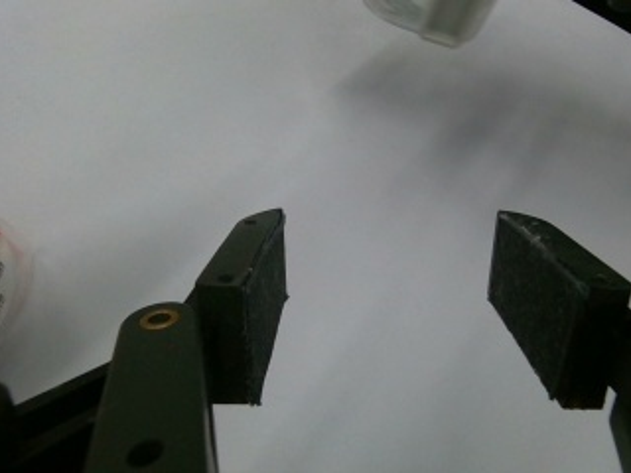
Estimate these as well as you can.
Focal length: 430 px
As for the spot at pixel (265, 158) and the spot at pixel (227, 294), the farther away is the spot at pixel (265, 158).
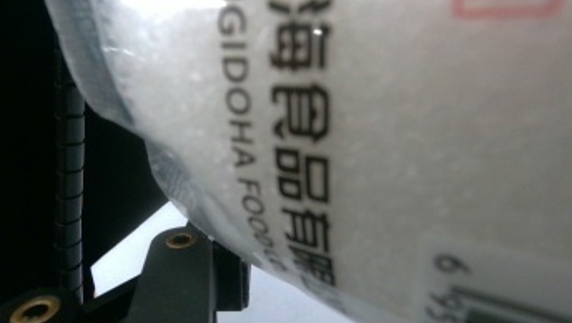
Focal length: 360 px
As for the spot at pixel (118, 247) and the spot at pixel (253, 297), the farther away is the spot at pixel (118, 247).
